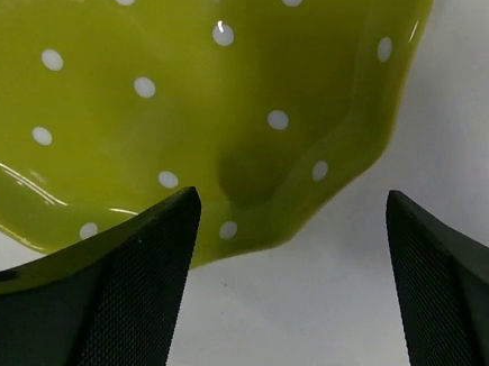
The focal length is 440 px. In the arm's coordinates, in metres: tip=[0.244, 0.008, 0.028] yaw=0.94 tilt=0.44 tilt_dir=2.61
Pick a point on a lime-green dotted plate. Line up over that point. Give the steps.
Lime-green dotted plate: pixel (163, 31)
Where the gripper would land: (293, 178)
Offset right in the picture: about -0.044 m
Offset up in the picture: about 0.051 m
Picture right, in the arm's axes = (cos(yaw), sin(yaw)) = (cos(0.94), sin(0.94)) = (0.590, 0.808)
Picture up, in the arm's axes = (-sin(yaw), cos(yaw)) = (-0.808, 0.590)
Move = offset right * picture right + offset up * picture up = -0.044 * (0.590, 0.808) + 0.051 * (-0.808, 0.590) = (-0.067, -0.005) m
Goal = tip + move = (0.244, 0.008) + (-0.067, -0.005) = (0.177, 0.003) m
Distance to move = sqrt((-0.067)^2 + (-0.005)^2) = 0.067 m
Lined up before the move (within 0.02 m)? 0.067 >= 0.02, so no
